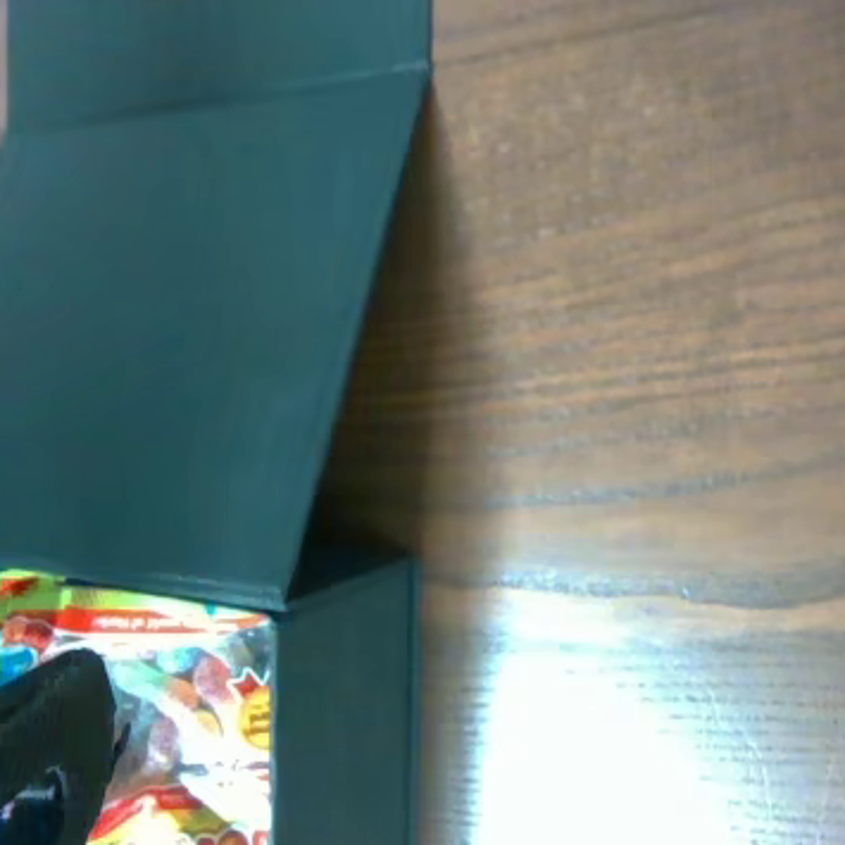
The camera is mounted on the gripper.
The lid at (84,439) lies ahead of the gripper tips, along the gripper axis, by 138 mm.
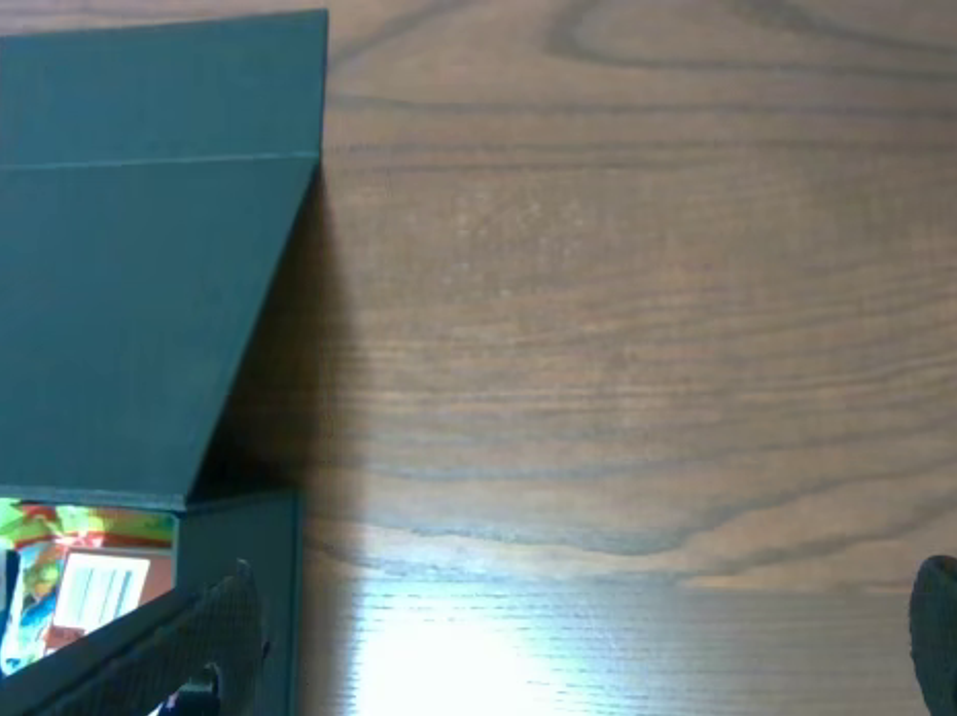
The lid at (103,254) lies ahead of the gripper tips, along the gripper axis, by 243 mm.
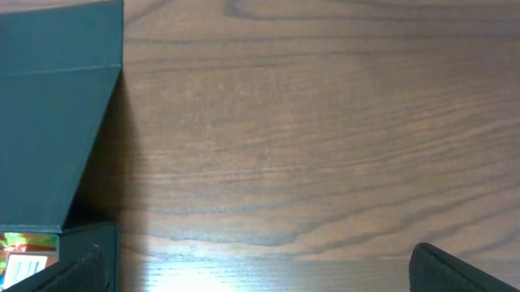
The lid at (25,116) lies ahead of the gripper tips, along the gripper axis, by 240 mm.
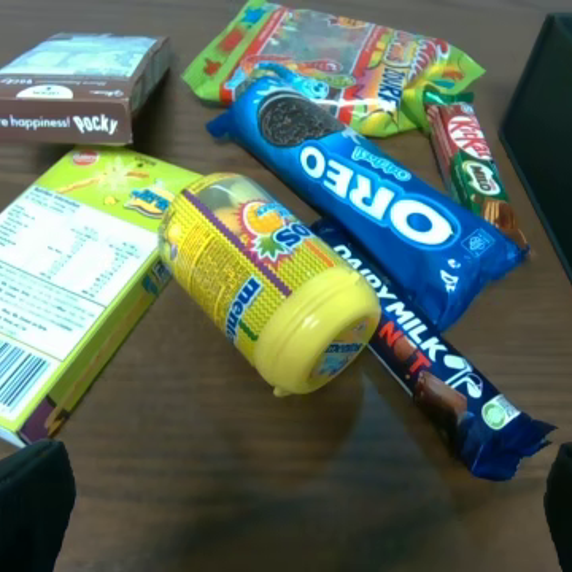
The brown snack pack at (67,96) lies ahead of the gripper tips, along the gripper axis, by 187 mm.
